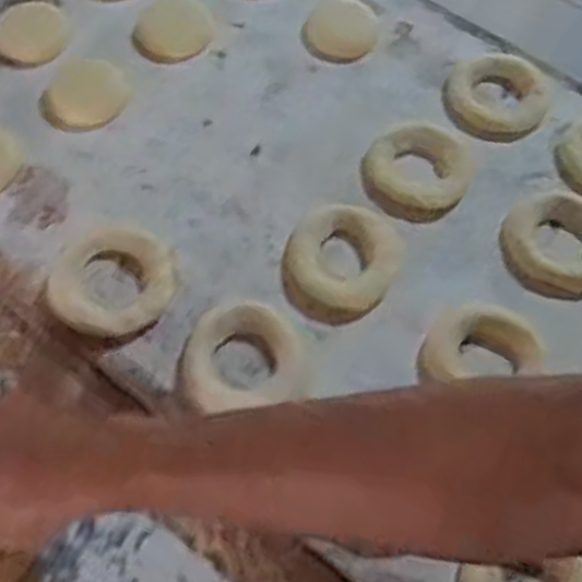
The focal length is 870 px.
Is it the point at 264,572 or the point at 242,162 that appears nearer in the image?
the point at 264,572

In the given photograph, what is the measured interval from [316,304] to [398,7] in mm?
291

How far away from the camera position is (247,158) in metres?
0.64

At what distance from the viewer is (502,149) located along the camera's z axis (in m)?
0.65

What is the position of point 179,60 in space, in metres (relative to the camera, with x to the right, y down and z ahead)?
(-0.088, -0.183, 0.669)

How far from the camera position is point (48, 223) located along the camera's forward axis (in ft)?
1.93

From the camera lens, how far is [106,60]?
0.67 m

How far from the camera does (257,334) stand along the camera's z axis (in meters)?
0.56

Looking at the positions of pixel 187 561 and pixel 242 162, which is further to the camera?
pixel 242 162

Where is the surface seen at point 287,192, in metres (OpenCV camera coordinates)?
(-0.003, -0.072, 0.622)

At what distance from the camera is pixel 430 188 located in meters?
0.63

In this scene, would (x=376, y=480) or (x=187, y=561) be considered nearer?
(x=376, y=480)

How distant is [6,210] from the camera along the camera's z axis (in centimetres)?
58.3

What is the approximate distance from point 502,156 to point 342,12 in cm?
18.0

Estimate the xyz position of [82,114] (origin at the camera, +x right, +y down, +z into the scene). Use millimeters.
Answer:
(-156, -132, 631)

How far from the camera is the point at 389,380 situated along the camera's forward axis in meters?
0.57

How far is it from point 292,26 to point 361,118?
0.10m

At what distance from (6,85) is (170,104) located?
12.6 cm

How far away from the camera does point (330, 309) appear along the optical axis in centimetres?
57.8

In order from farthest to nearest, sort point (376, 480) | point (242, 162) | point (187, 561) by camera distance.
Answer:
point (242, 162), point (187, 561), point (376, 480)

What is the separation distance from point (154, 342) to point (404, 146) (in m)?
0.24

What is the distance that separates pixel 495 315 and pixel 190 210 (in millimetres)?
216

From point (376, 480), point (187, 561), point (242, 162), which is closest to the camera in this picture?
point (376, 480)
